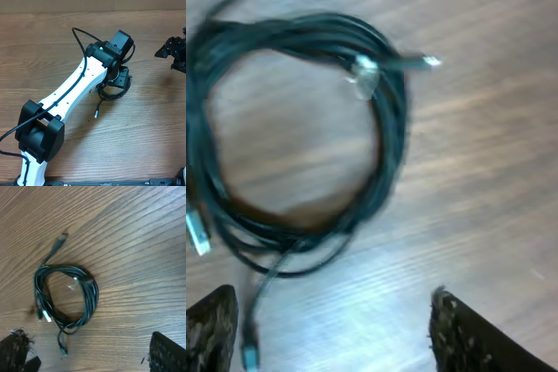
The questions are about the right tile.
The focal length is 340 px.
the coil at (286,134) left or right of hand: Left
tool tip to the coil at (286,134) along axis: 118 millimeters
